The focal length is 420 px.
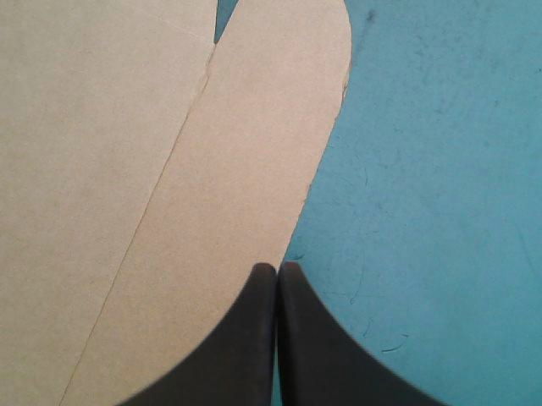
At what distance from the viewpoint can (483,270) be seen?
11.51 inches

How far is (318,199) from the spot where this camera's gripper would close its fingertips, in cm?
17.2

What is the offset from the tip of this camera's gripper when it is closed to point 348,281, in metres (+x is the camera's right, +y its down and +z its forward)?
(0.052, 0.034, 0.163)

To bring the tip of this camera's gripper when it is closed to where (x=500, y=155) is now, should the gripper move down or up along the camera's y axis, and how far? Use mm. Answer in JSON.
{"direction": "up", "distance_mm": 52}

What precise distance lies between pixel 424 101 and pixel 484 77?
4.9 centimetres

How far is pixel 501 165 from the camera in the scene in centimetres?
30.1

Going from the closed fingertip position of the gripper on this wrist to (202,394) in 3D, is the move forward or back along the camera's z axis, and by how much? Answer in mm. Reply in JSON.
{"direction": "back", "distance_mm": 61}

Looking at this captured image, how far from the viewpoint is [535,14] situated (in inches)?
12.40

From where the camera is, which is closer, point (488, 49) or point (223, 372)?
point (223, 372)

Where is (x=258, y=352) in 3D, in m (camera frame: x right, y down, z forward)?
(-0.002, 0.030, 0.075)

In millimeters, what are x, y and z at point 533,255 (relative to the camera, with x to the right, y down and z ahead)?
(184, 51, 296)

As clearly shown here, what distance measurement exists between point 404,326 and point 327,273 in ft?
0.206

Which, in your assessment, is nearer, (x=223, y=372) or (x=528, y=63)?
(x=223, y=372)

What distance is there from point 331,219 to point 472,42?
0.553 ft

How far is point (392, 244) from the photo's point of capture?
290 mm

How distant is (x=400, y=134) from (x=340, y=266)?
4.05 inches

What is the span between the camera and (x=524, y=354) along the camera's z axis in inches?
11.34

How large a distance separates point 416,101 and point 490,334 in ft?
0.556

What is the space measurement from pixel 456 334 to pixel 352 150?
0.469ft

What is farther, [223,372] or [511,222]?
[511,222]

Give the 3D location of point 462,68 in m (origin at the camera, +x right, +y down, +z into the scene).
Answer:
(0.140, -0.084, 0.308)

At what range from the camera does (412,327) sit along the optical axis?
28.5cm

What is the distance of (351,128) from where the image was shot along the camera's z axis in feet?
0.975

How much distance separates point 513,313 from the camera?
11.44 inches

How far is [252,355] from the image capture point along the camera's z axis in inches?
2.92
